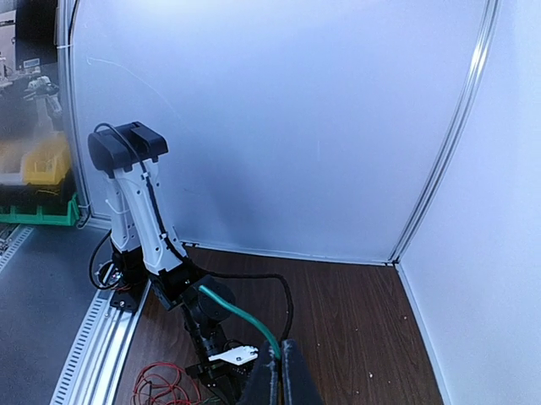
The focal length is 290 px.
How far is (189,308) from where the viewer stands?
1.314ft

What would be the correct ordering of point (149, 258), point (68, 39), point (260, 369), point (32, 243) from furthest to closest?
point (32, 243) → point (68, 39) → point (149, 258) → point (260, 369)

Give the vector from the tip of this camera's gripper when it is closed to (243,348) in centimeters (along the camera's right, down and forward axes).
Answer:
(-4.9, 16.7, 29.9)

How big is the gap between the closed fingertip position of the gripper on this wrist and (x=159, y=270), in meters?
0.366

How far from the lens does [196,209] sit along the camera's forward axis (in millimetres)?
782

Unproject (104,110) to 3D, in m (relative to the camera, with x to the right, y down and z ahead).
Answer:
(-0.428, -0.226, 0.611)

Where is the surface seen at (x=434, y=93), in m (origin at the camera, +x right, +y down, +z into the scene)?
(0.395, -0.267, 0.603)

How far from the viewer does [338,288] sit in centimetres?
74.2

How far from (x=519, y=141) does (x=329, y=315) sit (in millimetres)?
596

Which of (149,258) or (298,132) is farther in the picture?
(298,132)

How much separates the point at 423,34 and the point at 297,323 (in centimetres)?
74.2

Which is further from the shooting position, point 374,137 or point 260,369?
point 374,137

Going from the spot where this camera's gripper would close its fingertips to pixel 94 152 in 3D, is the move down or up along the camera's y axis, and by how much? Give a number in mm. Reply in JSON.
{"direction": "up", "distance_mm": 131}

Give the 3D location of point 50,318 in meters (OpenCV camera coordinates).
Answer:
(-0.519, 0.273, 0.483)

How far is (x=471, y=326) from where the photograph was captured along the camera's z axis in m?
0.500

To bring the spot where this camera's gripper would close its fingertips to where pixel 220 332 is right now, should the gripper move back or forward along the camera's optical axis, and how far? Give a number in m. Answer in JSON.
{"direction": "forward", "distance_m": 0.331}

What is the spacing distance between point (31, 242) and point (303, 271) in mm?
820

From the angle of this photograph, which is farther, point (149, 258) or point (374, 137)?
point (374, 137)

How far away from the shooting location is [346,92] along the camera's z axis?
61.0 centimetres

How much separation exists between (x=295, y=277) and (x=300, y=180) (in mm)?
258

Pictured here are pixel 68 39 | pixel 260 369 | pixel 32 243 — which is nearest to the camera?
pixel 260 369

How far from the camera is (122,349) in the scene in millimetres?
487

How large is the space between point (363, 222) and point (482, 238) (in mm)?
360

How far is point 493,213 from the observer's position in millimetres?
504

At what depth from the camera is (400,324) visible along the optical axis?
0.658 meters

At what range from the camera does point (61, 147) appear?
656mm

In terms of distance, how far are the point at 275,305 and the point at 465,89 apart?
0.727 m
